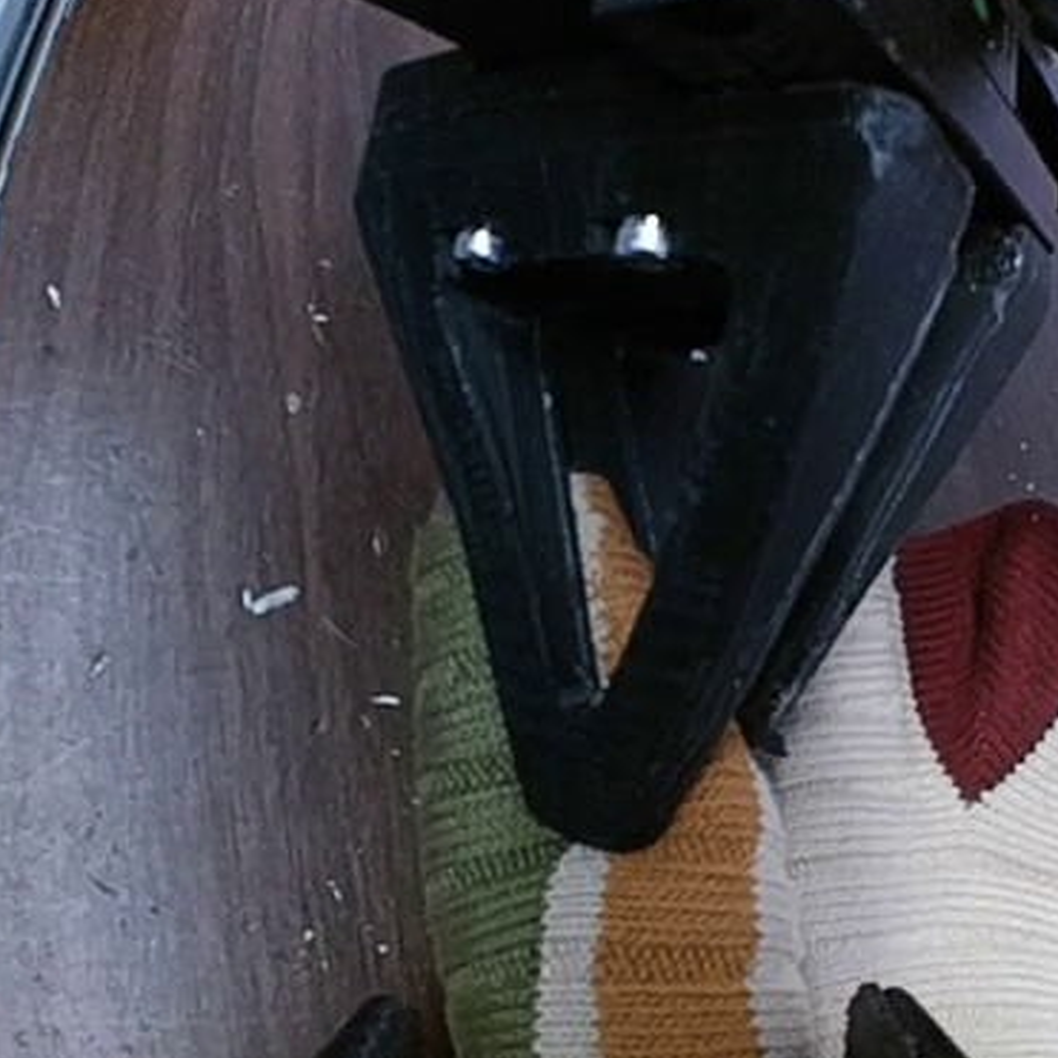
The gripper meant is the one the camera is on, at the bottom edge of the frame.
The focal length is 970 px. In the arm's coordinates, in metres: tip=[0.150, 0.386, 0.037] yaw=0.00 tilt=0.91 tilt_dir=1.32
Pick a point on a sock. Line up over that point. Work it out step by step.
Sock: pixel (624, 993)
Spot straight below the gripper: (637, 1044)
Gap right in the image ~ -0.003 m
Gap up in the image ~ 0.006 m
Image right, in the arm's axes = (cos(yaw), sin(yaw)) = (cos(0.00), sin(0.00)) = (1.000, 0.000)
Image up, in the arm's axes = (-sin(yaw), cos(yaw)) = (0.000, 1.000)
Move = gap right * image right + gap up * image up = -0.003 * (1.000, 0.000) + 0.006 * (0.000, 1.000) = (-0.003, 0.006) m
New position = tip + move = (0.150, 0.386) + (-0.003, 0.006) = (0.147, 0.392) m
Distance to move = sqrt((-0.003)**2 + 0.006**2) = 0.007 m
Lined up before the move (within 0.02 m)? 0.007 < 0.02, so yes
